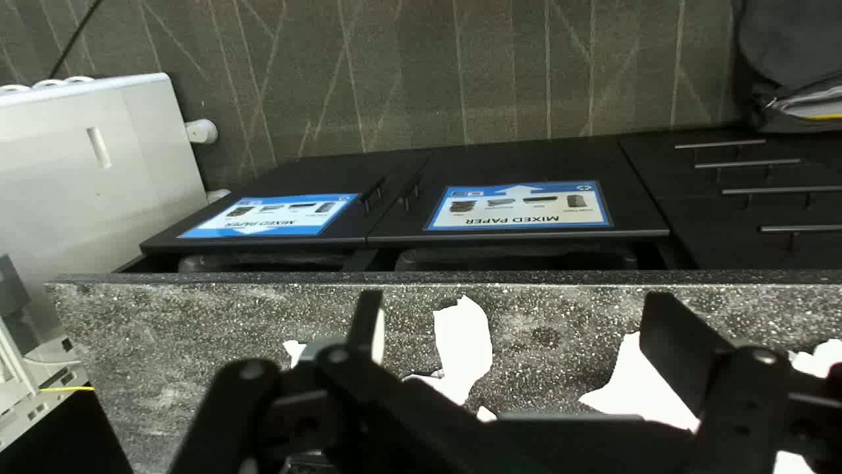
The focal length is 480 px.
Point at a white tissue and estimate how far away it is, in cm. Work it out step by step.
Location: (460, 321)
Endpoints: (436, 339), (491, 362)
Apparent span = √((491 - 436)² + (362 - 339)²) = 60 px
True span ≈ 7.6 cm
Distance from the camera = focal length · true span / apparent span = 480 · 7.6 / 60 = 60.8 cm
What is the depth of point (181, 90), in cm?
151.6
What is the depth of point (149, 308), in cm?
71.2
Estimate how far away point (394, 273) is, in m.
0.619
